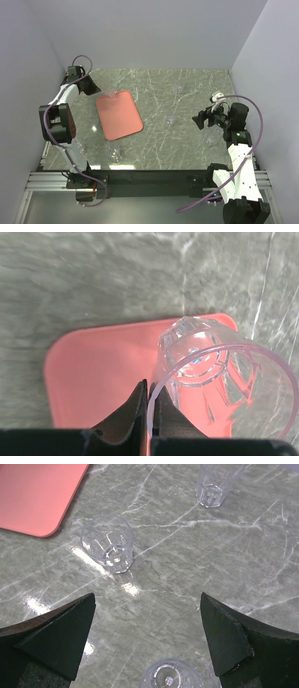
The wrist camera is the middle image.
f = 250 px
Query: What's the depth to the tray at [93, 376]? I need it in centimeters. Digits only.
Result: 23.3
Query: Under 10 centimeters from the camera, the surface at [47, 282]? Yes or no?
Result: no
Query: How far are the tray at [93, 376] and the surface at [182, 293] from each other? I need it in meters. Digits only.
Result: 0.127
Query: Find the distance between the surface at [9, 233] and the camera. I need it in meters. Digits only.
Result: 0.186
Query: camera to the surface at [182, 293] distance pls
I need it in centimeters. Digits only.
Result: 26.5
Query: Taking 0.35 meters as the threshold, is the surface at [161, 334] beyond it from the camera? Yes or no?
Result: no
